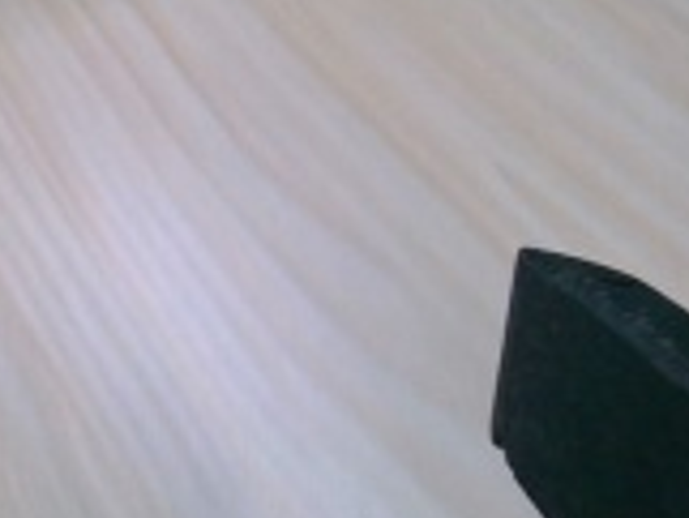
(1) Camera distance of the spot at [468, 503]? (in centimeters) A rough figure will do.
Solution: 21 cm.
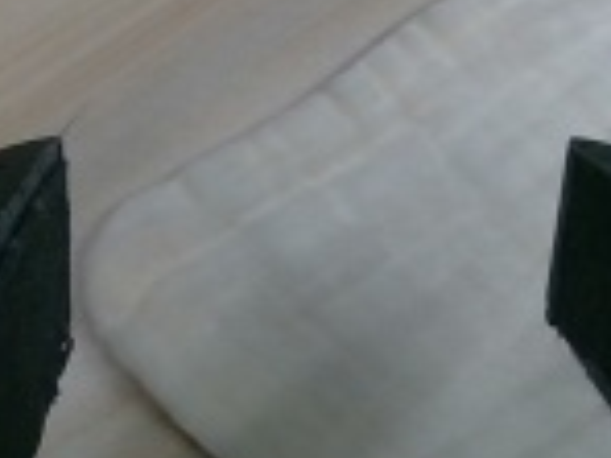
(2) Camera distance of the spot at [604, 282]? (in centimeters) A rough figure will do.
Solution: 9 cm.
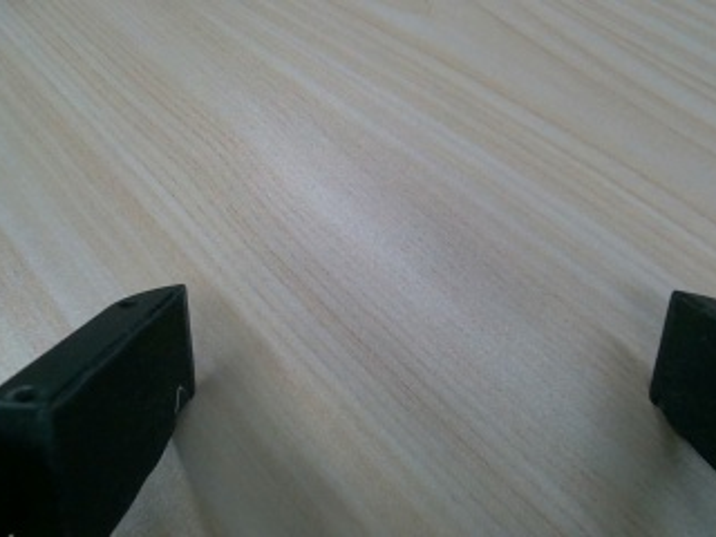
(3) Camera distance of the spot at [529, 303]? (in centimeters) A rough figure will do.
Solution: 10 cm.
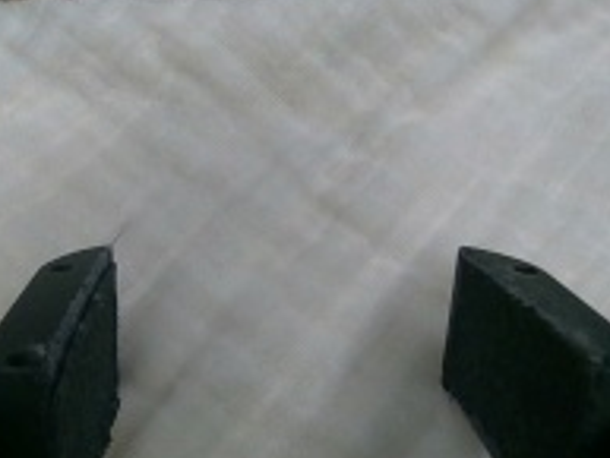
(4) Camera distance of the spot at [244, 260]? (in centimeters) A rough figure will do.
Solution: 12 cm.
